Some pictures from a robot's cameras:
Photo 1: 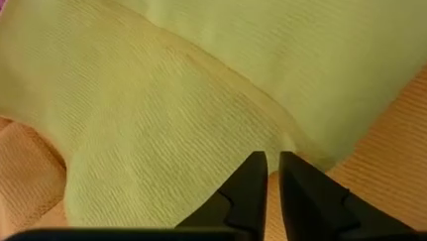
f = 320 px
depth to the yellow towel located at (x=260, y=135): 4.9 inches
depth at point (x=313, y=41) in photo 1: 4.4 inches
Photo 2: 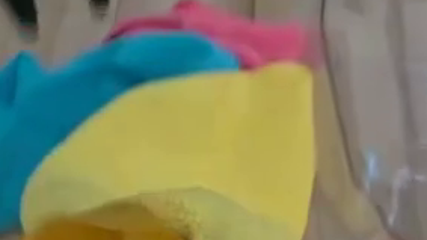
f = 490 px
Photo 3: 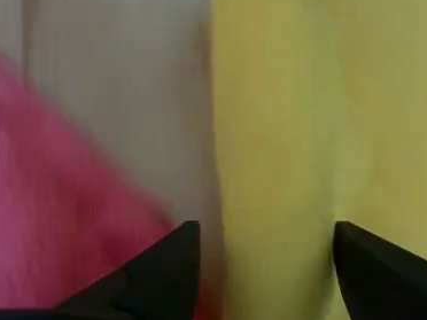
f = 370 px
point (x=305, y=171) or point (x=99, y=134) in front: point (x=305, y=171)
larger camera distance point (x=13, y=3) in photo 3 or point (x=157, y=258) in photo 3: point (x=13, y=3) in photo 3
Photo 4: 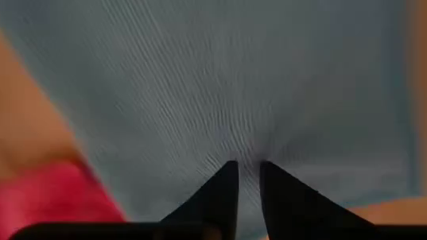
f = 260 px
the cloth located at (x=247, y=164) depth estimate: 4.8 inches
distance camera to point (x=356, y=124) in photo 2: 17.8 inches
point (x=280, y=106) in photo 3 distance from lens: 5.2 inches
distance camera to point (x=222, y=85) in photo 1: 5.3 inches
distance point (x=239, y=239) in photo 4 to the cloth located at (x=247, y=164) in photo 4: 2.0 inches
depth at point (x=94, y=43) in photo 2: 18.2 inches
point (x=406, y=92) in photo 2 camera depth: 19.1 inches
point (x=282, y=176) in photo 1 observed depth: 3.7 inches
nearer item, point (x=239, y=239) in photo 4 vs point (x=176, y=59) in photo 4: point (x=176, y=59) in photo 4
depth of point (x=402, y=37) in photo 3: 6.7 inches
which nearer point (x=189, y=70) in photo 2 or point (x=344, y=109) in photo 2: point (x=189, y=70) in photo 2
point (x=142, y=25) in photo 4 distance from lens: 4.0 inches
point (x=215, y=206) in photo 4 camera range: 2.6 inches
